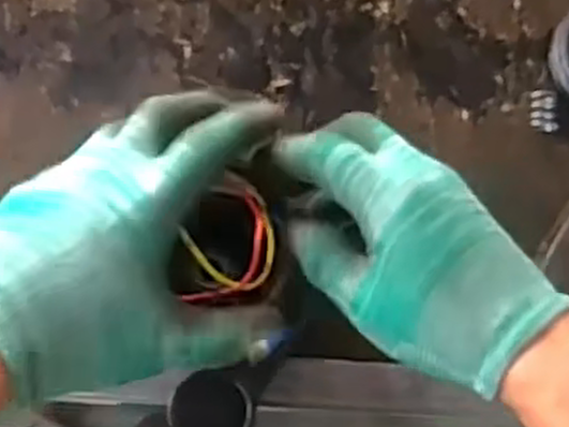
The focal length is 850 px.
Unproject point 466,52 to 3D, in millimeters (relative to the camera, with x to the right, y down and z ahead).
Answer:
(139, -122, 646)

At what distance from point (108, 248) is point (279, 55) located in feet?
1.022

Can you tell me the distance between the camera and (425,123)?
636 millimetres

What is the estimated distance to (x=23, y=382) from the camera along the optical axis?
346mm

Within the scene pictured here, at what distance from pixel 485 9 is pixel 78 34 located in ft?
0.990

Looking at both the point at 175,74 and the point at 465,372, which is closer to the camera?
the point at 465,372

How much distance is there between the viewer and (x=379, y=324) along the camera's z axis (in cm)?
36.1

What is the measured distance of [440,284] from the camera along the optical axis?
0.347 metres

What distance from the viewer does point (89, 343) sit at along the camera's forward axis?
354 mm

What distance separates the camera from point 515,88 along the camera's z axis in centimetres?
64.1

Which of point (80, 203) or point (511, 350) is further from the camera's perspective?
point (80, 203)

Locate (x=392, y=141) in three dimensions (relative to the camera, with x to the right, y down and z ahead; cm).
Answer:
(5.0, -3.3, 39.2)

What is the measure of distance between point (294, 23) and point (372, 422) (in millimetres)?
296

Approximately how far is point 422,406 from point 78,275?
31.5 cm

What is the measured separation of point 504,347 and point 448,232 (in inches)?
2.07

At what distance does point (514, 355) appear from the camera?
13.31 inches

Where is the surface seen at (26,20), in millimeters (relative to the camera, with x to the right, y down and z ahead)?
(-182, -135, 628)

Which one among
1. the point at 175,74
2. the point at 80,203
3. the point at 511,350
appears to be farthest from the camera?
the point at 175,74

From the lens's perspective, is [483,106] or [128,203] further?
[483,106]

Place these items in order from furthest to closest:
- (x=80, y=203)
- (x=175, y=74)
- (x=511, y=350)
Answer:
(x=175, y=74) → (x=80, y=203) → (x=511, y=350)

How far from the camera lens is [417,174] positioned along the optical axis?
14.29 inches

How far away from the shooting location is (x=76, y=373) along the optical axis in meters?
0.356

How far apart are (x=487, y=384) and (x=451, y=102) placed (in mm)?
334
